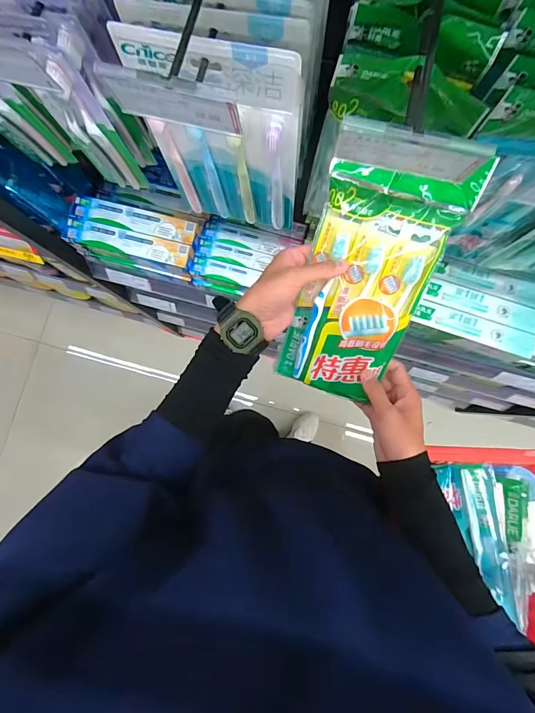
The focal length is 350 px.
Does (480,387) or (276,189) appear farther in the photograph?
(480,387)

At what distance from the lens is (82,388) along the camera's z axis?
1597mm

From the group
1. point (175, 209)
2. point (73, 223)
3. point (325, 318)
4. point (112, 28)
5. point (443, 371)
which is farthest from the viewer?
point (443, 371)

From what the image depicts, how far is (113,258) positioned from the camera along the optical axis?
0.682m

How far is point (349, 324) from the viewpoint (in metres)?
0.395

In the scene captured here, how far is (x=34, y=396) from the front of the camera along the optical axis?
148.7 centimetres

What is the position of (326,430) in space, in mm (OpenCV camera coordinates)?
(230, 289, 1383)

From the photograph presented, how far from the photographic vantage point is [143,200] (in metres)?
0.702

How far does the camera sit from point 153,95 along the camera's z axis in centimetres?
25.6

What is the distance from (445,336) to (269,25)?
20.53 inches

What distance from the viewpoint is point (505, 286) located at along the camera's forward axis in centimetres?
60.3

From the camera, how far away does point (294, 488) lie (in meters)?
0.406

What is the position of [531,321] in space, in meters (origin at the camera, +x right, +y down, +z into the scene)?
(0.448, -0.060, 0.600)

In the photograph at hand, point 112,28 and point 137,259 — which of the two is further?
point 137,259

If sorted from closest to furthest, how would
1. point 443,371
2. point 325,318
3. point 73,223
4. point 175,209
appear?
point 325,318, point 73,223, point 175,209, point 443,371

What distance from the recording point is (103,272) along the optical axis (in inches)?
29.29

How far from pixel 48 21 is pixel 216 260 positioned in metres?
0.367

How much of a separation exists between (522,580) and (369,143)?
60.6cm

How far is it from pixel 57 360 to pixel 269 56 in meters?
1.572

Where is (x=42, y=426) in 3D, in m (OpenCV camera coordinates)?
(-0.956, 0.297, 1.499)

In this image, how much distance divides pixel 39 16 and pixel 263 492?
0.490 metres

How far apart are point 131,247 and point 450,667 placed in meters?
0.667

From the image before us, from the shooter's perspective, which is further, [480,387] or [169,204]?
[480,387]
